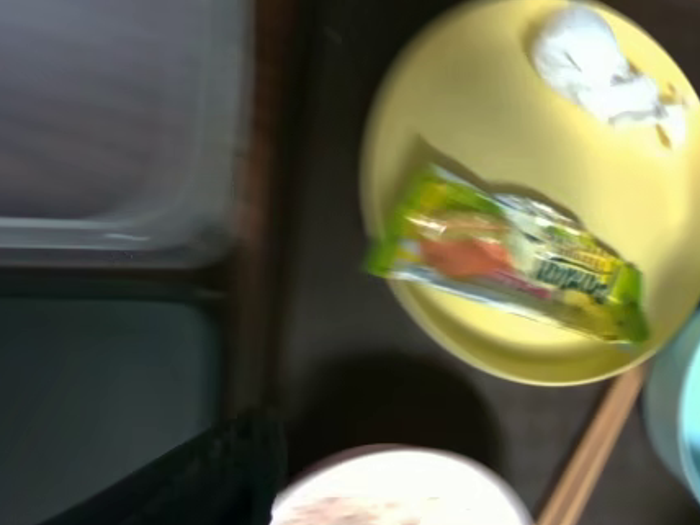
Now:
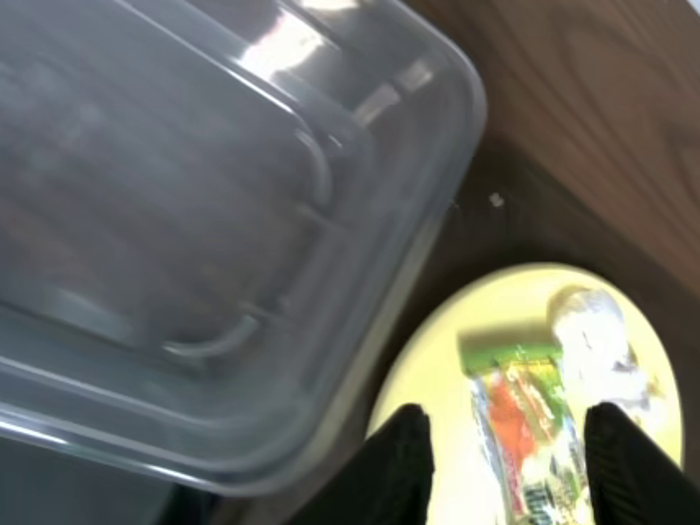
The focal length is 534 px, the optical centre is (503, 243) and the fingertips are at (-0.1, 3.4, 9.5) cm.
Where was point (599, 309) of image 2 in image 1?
[577, 27]
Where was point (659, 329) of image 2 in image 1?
[655, 35]
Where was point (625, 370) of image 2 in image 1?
[625, 82]
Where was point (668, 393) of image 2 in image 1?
[687, 100]
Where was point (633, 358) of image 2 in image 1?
[634, 70]
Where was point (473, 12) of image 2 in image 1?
out of view
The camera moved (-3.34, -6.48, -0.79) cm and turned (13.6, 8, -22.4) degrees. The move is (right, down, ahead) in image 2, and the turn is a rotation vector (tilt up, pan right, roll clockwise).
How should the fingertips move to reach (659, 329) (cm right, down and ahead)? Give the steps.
Match in image 1: (655, 35)
Lens distortion: small
Corrected for the turn = (655, 35) rotated by (-13.6, -8, 22.4) degrees = (611, 225)
Disparity in y = 225 - 329 = -104 px
Pixels from centre = 225 - 243 = -18 px
Depth = (focal length · move down - pixels from centre · move ahead) / disparity = (534 · (-6.48) - (-18) · (-0.79)) / (-104) = (-3460.32 - 14.22) / (-104) = -3474.54 / (-104) = 33.4 cm
Right of the camera = (x - centre x) · depth / focal length = (659 - 503) · 33.4 / 534 = 9.8 cm
Down from the camera = (y - centre y) · depth / focal length = (329 - 243) · 33.4 / 534 = 5.4 cm
From the fingertips = (right, down, depth) - fingertips = (9.8, 5.4, 33.4) - (-0.1, 3.4, 9.5) = (9.9, 2.0, 23.9) cm
Would closing now pinch that exact spot? no
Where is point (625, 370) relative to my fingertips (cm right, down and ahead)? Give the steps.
Match in image 1: (625, 82)
Lens distortion: small
Corrected for the turn = (625, 82) rotated by (-13.6, -8, 22.4) degrees = (572, 253)
Disparity in y = 253 - 370 = -117 px
Pixels from centre = 253 - 243 = 10 px
Depth = (focal length · move down - pixels from centre · move ahead) / disparity = (534 · (-6.48) - 10 · (-0.79)) / (-117) = (-3460.32 - (-7.9)) / (-117) = -3452.42 / (-117) = 29.5 cm
Right of the camera = (x - centre x) · depth / focal length = (625 - 503) · 29.5 / 534 = 6.7 cm
Down from the camera = (y - centre y) · depth / focal length = (370 - 243) · 29.5 / 534 = 7.0 cm
From the fingertips = (right, down, depth) - fingertips = (6.7, 7.0, 29.5) - (-0.1, 3.4, 9.5) = (6.8, 3.6, 20.0) cm
Would closing now pinch that exact spot? no
